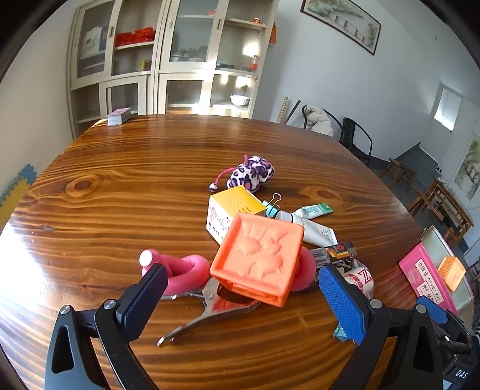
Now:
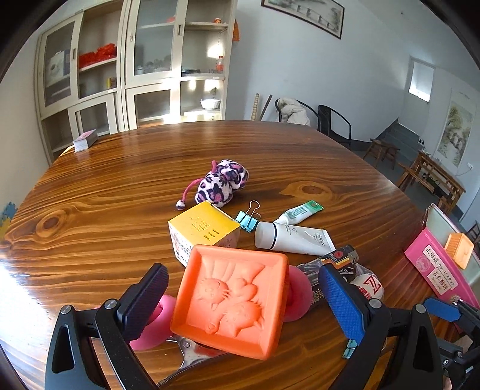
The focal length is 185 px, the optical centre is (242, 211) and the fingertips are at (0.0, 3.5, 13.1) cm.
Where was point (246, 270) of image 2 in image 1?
[274, 233]
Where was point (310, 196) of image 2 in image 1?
[323, 199]
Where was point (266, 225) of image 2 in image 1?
[285, 214]
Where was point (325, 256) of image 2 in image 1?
[328, 247]
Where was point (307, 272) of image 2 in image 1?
[313, 255]
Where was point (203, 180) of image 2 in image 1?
[236, 169]
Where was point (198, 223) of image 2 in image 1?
[234, 201]
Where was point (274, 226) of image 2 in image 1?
[291, 216]
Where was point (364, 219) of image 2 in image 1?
[367, 227]
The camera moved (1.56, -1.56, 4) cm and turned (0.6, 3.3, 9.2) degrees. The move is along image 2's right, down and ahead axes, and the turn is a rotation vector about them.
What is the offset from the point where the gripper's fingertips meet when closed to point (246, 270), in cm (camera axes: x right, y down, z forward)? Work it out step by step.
In image 1: (274, 233)
Lens distortion: small
Corrected for the turn = (274, 233) rotated by (-0.6, -3.3, -9.2) degrees = (266, 230)
Parallax in y = 230 - 270 = -40 px
Pixels from centre = 230 - 211 = 19 px
Depth = (focal length × move down - pixels from centre × move ahead) / parallax = (185 × (-1.56) - 19 × 4) / (-40) = (-288.6 - 76) / (-40) = -364.6 / (-40) = 9.1 cm
Right of the camera = (x - centre x) × depth / focal length = (246 - 242) × 9.1 / 185 = 0.2 cm
Down from the camera = (y - centre y) × depth / focal length = (270 - 211) × 9.1 / 185 = 2.9 cm
Offset = (right, down, depth) - fingertips = (0.2, 2.9, 9.1) - (0.0, 3.5, 13.1) = (0.2, -0.6, -4.0) cm
Is that point where the fingertips would close? maybe
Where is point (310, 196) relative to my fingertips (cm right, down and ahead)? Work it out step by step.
In image 1: (323, 199)
Lens distortion: small
Corrected for the turn = (323, 199) rotated by (-0.6, -3.3, -9.2) degrees = (308, 190)
Parallax in y = 190 - 196 = -6 px, too small to triangulate
Depth ≈ 29.0 cm
Right of the camera ≈ 11.1 cm
Down from the camera ≈ -2.5 cm
Offset = (right, down, depth) - fingertips = (11.1, -2.5, 29.0) - (0.0, 3.5, 13.1) = (11.1, -6.0, 15.9) cm
Is that point where the fingertips would close? no
